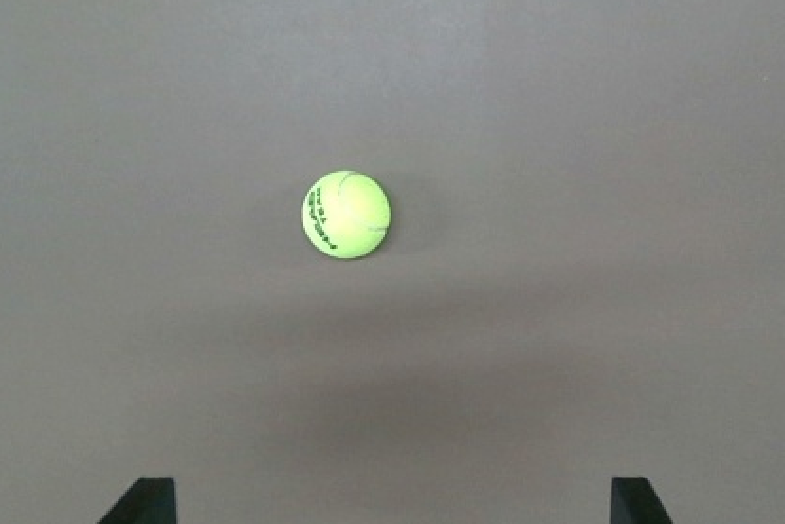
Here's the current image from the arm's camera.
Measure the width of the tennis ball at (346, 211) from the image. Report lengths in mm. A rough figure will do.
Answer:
65mm
